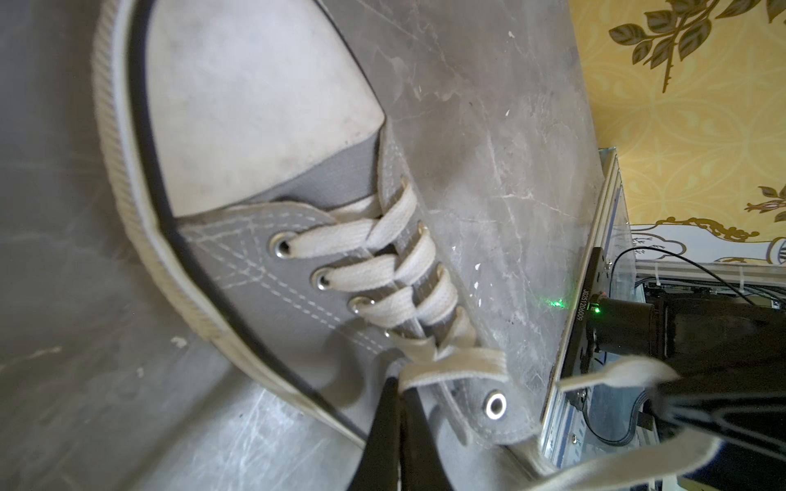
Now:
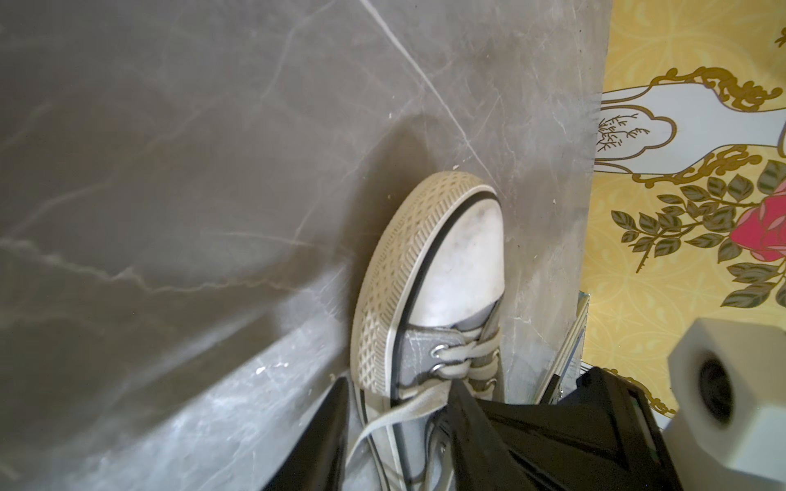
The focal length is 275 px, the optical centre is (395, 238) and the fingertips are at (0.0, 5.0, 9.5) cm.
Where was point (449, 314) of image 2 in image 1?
[241, 177]
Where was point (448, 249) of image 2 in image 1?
[162, 60]
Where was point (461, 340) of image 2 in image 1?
[318, 217]
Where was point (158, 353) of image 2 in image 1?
out of view
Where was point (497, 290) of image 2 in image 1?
[355, 123]
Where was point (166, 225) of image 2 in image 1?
out of view
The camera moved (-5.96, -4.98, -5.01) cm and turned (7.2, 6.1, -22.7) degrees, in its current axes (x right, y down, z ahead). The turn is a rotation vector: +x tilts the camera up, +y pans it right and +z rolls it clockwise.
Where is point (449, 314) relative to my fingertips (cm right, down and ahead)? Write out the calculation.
In image 1: (241, 177)
Lens distortion: small
With the camera's turn undone = (241, 177) rotated by (-7.2, -6.1, 22.7) degrees = (238, 147)
Disparity in x = 238 - 449 = -211 px
Pixels from centre = 238 - 395 = -157 px
Depth = (focal length * move right - pixels from centre * move ahead) / disparity = (275 * (-5.96) - (-157) * (-5.01)) / (-211) = (-1639 - 786.57) / (-211) = -2425.57 / (-211) = 11.5 cm
Right of the camera ~ 2.3 cm
Down from the camera ~ 3.0 cm
Offset = (right, down, depth) - fingertips = (2.3, 3.0, 11.5) - (0.0, 5.0, 9.5) = (2.3, -2.0, 2.0) cm
If I closed now, would that point be between the fingertips? no
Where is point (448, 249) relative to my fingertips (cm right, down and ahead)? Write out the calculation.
In image 1: (162, 60)
Lens distortion: small
With the camera's turn undone = (162, 60) rotated by (-7.2, -6.1, 22.7) degrees = (216, 15)
Disparity in y = 15 - 249 = -234 px
Pixels from centre = 15 - 238 = -223 px
Depth = (focal length * move down - pixels from centre * move ahead) / disparity = (275 * (-4.98) - (-223) * (-5.01)) / (-234) = (-1369.5 - 1117.23) / (-234) = -2486.73 / (-234) = 10.6 cm
Right of the camera = (x - centre x) * depth / focal length = (448 - 395) * 10.6 / 275 = 2.0 cm
Down from the camera = (y - centre y) * depth / focal length = (249 - 238) * 10.6 / 275 = 0.4 cm
Offset = (right, down, depth) - fingertips = (2.0, 0.4, 10.6) - (0.0, 5.0, 9.5) = (2.0, -4.6, 1.1) cm
If I closed now, would that point be between the fingertips? no
